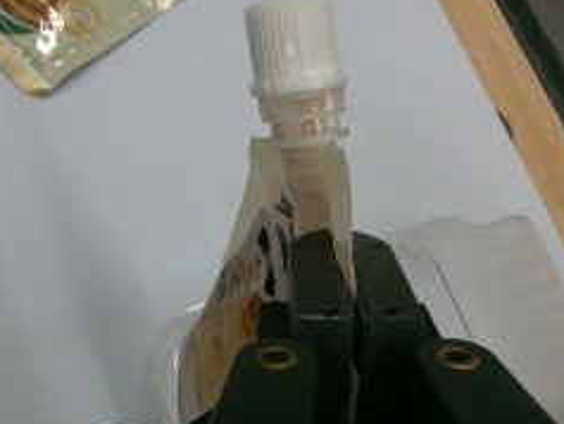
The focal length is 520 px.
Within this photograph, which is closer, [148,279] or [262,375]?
[262,375]

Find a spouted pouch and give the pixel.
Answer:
[291,158]

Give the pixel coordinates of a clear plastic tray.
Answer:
[510,301]

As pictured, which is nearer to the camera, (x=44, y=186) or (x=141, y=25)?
(x=44, y=186)

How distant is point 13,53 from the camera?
347mm

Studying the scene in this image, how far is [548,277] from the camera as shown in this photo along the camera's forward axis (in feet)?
1.011

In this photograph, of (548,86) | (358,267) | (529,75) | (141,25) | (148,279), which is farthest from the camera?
(548,86)

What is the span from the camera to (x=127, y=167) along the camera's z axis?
34.7 centimetres

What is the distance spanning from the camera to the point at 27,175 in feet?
1.078

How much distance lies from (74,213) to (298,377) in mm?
294

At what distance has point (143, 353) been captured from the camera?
0.310 metres

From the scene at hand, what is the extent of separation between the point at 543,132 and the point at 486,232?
0.689 ft

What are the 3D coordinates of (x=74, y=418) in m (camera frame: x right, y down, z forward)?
(-0.117, 0.117, 0.288)

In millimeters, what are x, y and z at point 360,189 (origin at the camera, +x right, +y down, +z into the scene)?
(59, -16, 388)

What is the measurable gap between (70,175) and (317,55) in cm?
28.0

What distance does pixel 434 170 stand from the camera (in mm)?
412

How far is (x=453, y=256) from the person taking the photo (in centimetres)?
36.7

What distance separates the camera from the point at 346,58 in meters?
0.427

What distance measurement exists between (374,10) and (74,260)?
32.0 cm
